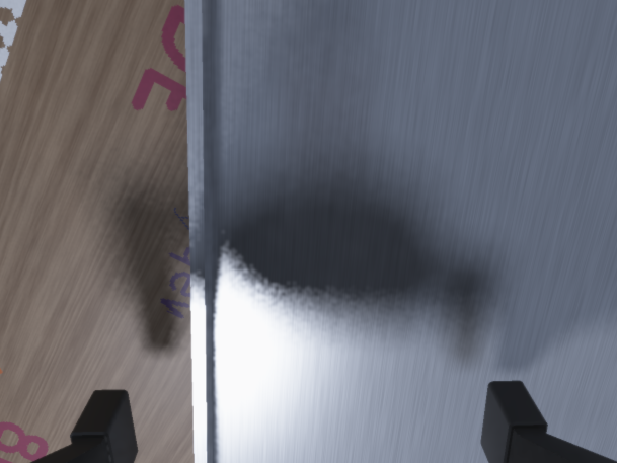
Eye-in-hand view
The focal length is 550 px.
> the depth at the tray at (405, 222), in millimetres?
155 mm
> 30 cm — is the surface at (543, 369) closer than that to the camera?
Yep
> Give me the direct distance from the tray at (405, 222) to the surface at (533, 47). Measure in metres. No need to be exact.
0.06 m
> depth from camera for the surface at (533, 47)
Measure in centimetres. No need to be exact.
14 cm
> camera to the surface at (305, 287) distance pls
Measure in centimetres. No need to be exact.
16 cm
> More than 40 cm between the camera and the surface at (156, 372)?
Nope
